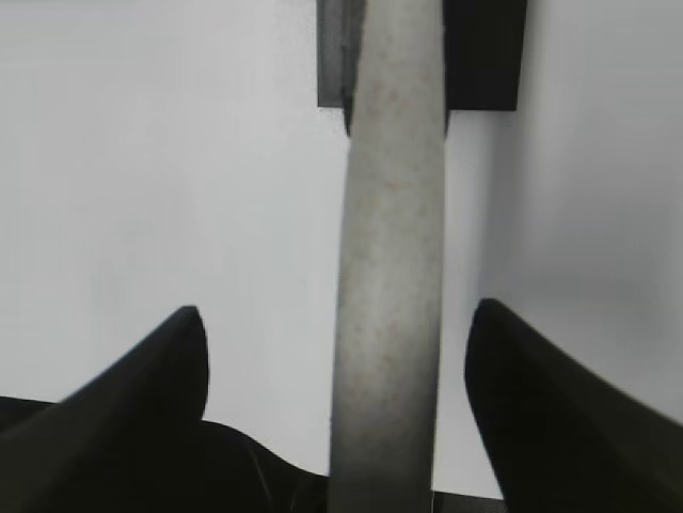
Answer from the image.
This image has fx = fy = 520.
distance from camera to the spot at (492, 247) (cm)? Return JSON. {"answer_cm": 22.8}
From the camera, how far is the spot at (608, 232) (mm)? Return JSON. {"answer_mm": 218}
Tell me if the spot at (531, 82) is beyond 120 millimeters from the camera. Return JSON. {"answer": true}
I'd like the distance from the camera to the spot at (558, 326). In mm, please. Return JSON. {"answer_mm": 234}
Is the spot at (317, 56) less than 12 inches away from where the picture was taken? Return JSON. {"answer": true}
